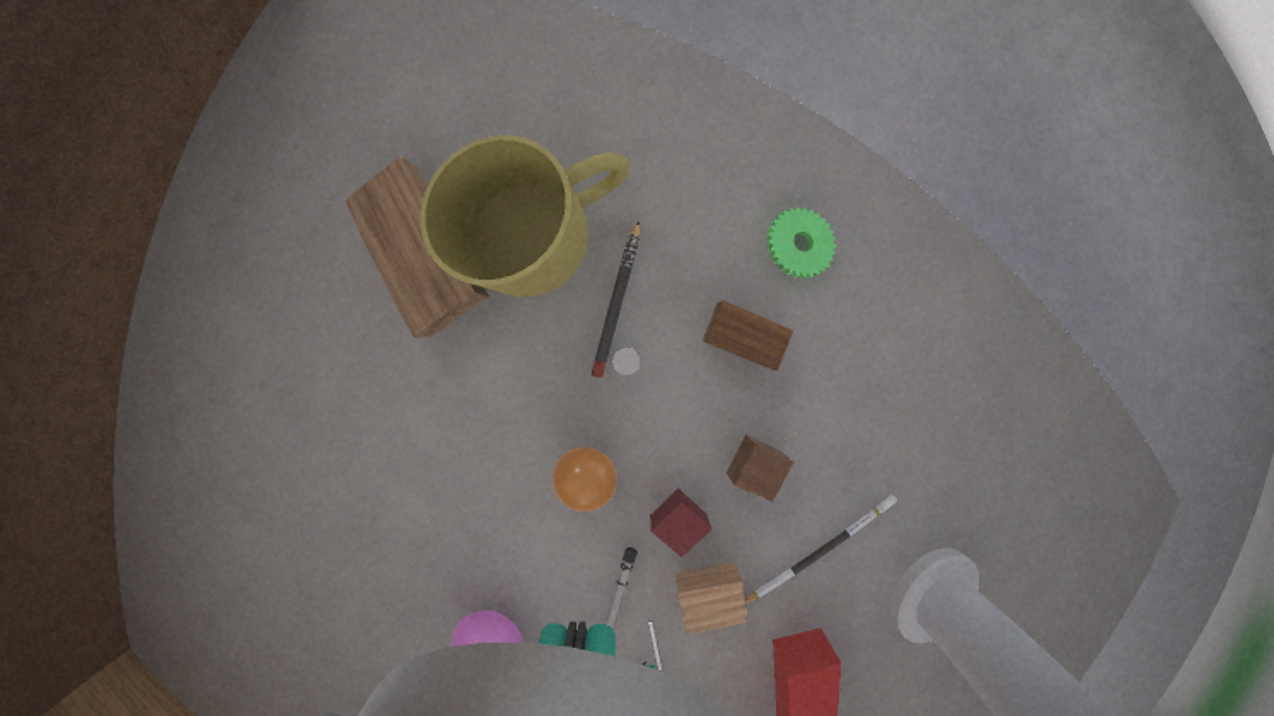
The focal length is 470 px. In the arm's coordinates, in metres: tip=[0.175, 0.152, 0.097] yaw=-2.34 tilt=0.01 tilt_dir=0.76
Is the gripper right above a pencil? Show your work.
Pencil: at (621, 587)
Spot straight below the gripper: (609, 479)
Error right in the picture ≈ 0.004 m
Error up in the picture ≈ -0.093 m
Picture right, in the arm's axes = (cos(yaw), sin(yaw)) = (cos(-2.34), sin(-2.34)) = (-0.696, -0.718)
Picture up, in the arm's axes = (-sin(yaw), cos(yaw)) = (0.718, -0.696)
Move = error right × picture right + error up × picture up = 0.004 × (-0.696, -0.718) + (-0.093) × (0.718, -0.696) = (-0.070, 0.062) m
Goal = tip + move = (0.175, 0.152) + (-0.070, 0.062) = (0.105, 0.214) m
Distance to move = √((-0.070)² + 0.062²) = 0.094 m
Lined up (within 0.02 m)? 0.094 ≥ 0.02, so no
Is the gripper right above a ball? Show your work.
Ball: at (584, 479)
Spot straight below the gripper: (609, 479)
Error right in the picture ≈ -0.015 m
Error up in the picture ≈ 0.002 m
Picture right, in the arm's axes = (cos(yaw), sin(yaw)) = (cos(-2.34), sin(-2.34)) = (-0.696, -0.718)
Picture up, in the arm's axes = (-sin(yaw), cos(yaw)) = (0.718, -0.696)
Move = error right × picture right + error up × picture up = -0.015 × (-0.696, -0.718) + 0.002 × (0.718, -0.696) = (0.012, 0.009) m
Goal = tip + move = (0.175, 0.152) + (0.012, 0.009) = (0.187, 0.161) m
Distance to move = √(0.012² + 0.009²) = 0.015 m
Lined up (within 0.02 m)? 0.015 < 0.02, so yes
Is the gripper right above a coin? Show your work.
Coin: at (626, 362)
Spot straight below the gripper: (609, 479)
Error right in the picture ≈ 0.012 m
Error up in the picture ≈ 0.071 m
Picture right, in the arm's axes = (cos(yaw), sin(yaw)) = (cos(-2.34), sin(-2.34)) = (-0.696, -0.718)
Picture up, in the arm's axes = (-sin(yaw), cos(yaw)) = (0.718, -0.696)
Move = error right × picture right + error up × picture up = 0.012 × (-0.696, -0.718) + 0.071 × (0.718, -0.696) = (0.043, -0.058) m
Goal = tip + move = (0.175, 0.152) + (0.043, -0.058) = (0.218, 0.094) m
Distance to move = √(0.043² + (-0.058)²) = 0.072 m
Lined up (within 0.02 m)? 0.072 ≥ 0.02, so no
